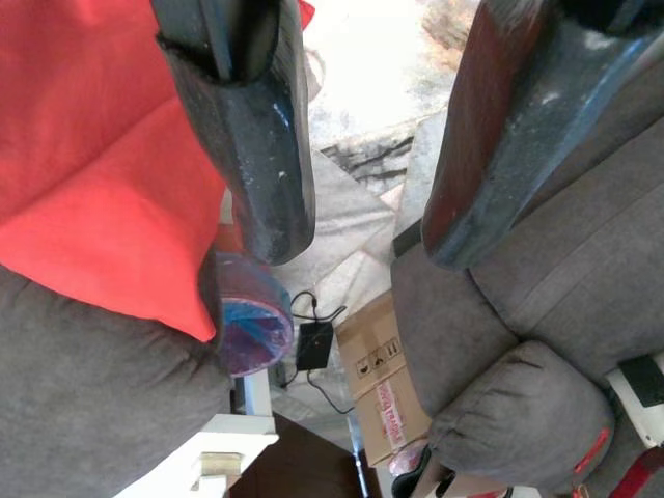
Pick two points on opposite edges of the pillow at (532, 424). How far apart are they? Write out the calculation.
Real span ≈ 26.7 cm
Edges: (482, 475), (582, 375)
Span in pixels = √((582 − 482)² + (475 − 375)²) = 141 px
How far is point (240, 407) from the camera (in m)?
1.05
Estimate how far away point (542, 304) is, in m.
0.71
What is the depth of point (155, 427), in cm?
41.4
